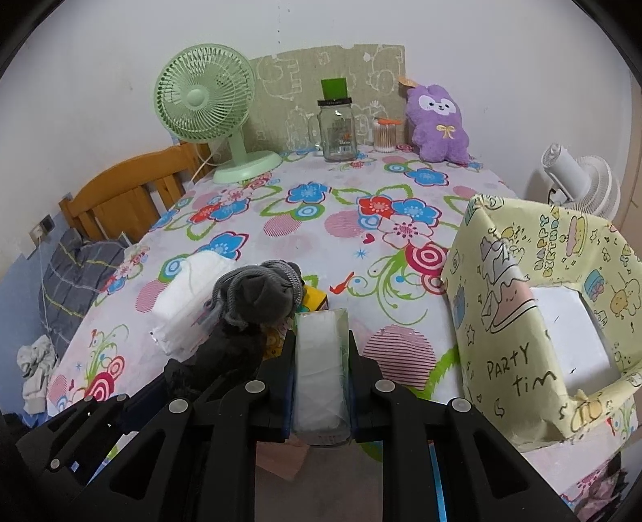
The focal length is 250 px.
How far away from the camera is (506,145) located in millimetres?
537

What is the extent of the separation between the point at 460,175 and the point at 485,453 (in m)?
0.493

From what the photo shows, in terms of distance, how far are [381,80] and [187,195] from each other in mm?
558

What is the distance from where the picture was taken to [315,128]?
0.603 metres

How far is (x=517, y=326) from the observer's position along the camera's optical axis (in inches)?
3.29

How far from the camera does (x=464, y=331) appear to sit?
0.493 feet

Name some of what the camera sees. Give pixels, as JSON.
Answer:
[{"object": "yellow party-print box", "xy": [544, 305]}, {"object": "white fan", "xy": [580, 184]}]

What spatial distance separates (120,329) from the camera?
0.227 m

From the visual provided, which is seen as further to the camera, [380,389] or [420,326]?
[420,326]

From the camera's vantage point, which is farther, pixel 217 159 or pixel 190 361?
pixel 217 159

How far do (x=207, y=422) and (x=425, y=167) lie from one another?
0.531 metres

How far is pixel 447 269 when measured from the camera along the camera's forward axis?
0.641 feet

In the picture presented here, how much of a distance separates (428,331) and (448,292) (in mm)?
37

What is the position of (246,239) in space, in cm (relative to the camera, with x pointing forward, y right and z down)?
(32.7, -10.1, -3.0)

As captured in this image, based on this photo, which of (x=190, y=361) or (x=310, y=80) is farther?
(x=310, y=80)

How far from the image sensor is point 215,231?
1.173 feet

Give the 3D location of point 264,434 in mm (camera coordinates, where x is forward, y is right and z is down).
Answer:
(62, -17, 53)

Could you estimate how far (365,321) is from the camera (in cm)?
20.5
